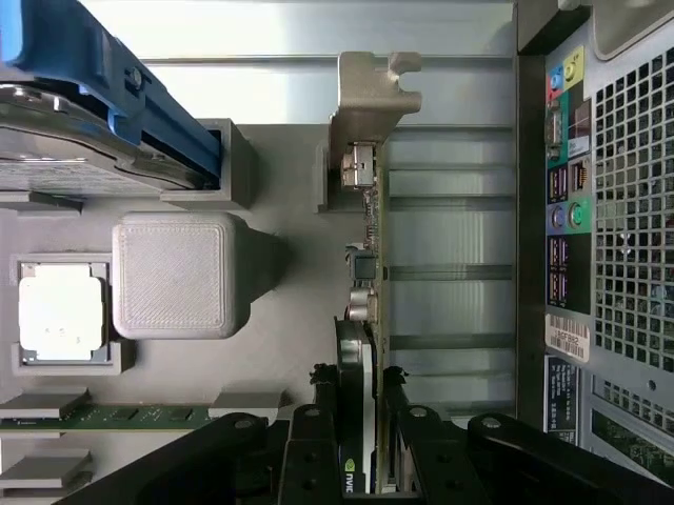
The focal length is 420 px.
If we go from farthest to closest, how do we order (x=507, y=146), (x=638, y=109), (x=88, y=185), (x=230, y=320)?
(x=507, y=146)
(x=88, y=185)
(x=638, y=109)
(x=230, y=320)

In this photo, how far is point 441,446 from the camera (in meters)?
0.088

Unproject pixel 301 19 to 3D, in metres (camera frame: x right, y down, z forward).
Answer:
(-0.019, -0.135, 0.233)

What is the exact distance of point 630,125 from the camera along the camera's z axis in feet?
0.525

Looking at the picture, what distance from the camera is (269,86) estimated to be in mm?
234

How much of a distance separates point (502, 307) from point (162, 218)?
201mm

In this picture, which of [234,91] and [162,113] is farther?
[234,91]

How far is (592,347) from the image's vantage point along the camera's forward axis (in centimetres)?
18.2

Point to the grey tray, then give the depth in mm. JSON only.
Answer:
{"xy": [288, 347], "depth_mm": 233}

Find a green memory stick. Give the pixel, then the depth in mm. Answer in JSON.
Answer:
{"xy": [105, 415], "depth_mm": 218}

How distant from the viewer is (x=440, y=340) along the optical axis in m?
0.237

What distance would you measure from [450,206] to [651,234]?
0.102 m

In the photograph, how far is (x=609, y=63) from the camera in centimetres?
17.1

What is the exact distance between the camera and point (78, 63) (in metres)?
0.081

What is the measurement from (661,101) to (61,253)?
277 millimetres

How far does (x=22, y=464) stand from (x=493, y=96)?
0.330 meters

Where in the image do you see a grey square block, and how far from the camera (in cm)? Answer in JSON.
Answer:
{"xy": [174, 275], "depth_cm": 9.0}

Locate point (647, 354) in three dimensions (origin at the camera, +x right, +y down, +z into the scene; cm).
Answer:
(11.5, 3.6, 15.1)

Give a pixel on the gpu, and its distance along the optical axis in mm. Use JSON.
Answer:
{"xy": [365, 263], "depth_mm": 149}

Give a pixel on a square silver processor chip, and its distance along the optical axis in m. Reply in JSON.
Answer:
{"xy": [60, 312], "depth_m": 0.214}

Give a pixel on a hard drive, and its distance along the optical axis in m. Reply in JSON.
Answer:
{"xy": [62, 147], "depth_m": 0.110}

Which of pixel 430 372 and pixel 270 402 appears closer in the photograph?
pixel 270 402

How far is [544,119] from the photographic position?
0.219 m
